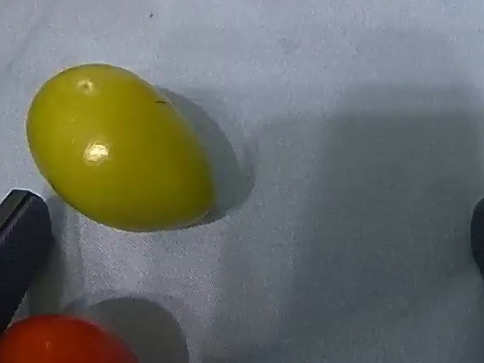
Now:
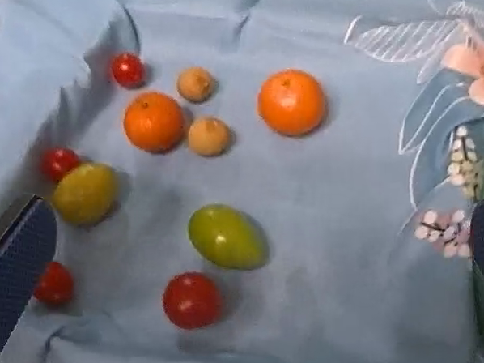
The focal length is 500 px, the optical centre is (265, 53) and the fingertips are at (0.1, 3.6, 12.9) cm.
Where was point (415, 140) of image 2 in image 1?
out of view
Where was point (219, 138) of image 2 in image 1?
out of view
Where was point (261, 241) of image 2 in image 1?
[196, 156]
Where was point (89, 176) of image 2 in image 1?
out of view
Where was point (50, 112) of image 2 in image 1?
out of view
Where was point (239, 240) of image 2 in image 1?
[143, 155]
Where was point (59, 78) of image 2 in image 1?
out of view
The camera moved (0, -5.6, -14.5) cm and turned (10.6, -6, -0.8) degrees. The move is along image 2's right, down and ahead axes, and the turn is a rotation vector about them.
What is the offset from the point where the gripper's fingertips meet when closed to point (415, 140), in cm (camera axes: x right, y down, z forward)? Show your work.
Match in image 1: out of view, so can't triangulate
Depth ≈ 29.0 cm
Right of the camera ≈ 9.1 cm
Down from the camera ≈ 5.3 cm
Offset = (right, down, depth) - fingertips = (9.1, 5.3, 29.0) - (0.1, 3.6, 12.9) = (9.0, 1.7, 16.1) cm
Between the fingers? no
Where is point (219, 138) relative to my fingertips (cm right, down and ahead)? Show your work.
Match in image 1: out of view, so can't triangulate
Depth ≈ 28.5 cm
Right of the camera = (x - centre x) · depth / focal length = (219 - 265) · 28.5 / 500 = -2.6 cm
Down from the camera = (y - centre y) · depth / focal length = (138 - 53) · 28.5 / 500 = 4.8 cm
Offset = (right, down, depth) - fingertips = (-2.6, 4.8, 28.5) - (0.1, 3.6, 12.9) = (-2.7, 1.2, 15.6) cm
Between the fingers? no
